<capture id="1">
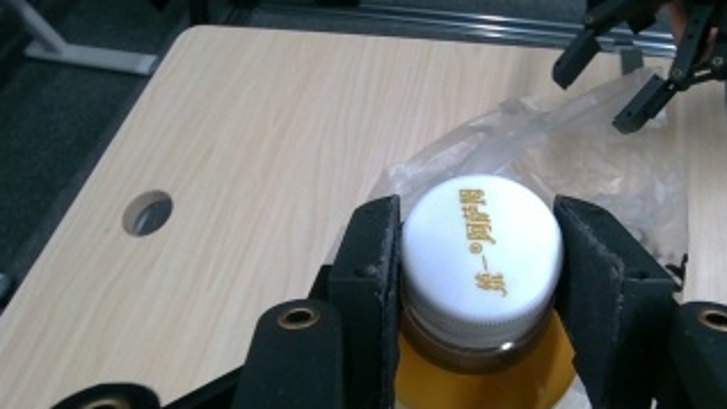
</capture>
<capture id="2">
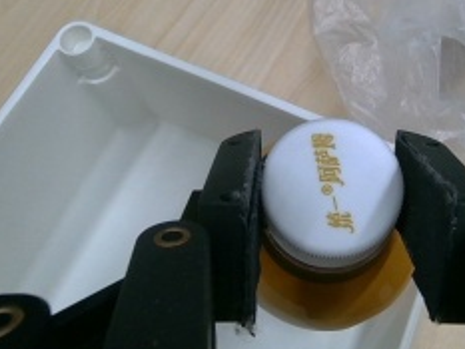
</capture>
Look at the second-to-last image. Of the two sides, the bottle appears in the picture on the right.
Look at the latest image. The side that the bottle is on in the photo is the right.
